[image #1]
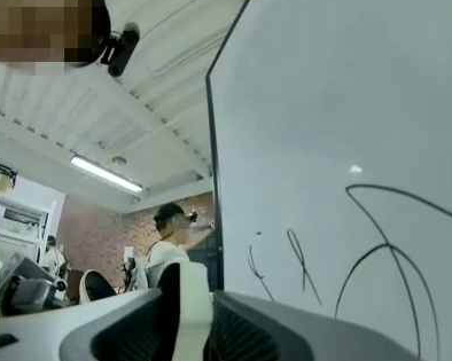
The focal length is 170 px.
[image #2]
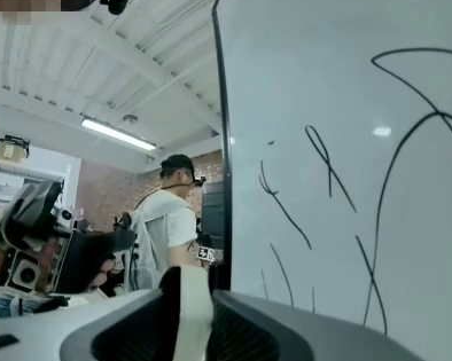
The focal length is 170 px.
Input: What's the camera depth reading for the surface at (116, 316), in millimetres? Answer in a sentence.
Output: It's roughly 51 millimetres from the lens.
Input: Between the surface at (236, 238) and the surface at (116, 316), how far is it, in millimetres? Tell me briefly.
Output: Just about 151 millimetres.
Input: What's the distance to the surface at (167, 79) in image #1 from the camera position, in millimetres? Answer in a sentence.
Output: It's about 1591 millimetres away.
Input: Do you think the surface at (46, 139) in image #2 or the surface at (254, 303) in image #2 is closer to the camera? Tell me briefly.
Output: Should be the surface at (254, 303) in image #2.
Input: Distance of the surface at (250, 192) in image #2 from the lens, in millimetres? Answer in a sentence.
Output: The camera is 180 millimetres from the surface at (250, 192) in image #2.
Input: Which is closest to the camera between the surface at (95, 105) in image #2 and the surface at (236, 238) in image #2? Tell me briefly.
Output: Looks like the surface at (236, 238) in image #2.
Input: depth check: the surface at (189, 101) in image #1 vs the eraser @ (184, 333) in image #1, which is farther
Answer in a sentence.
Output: My answer is the surface at (189, 101) in image #1.
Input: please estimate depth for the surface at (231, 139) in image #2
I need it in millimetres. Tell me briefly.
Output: Maybe 231 millimetres.
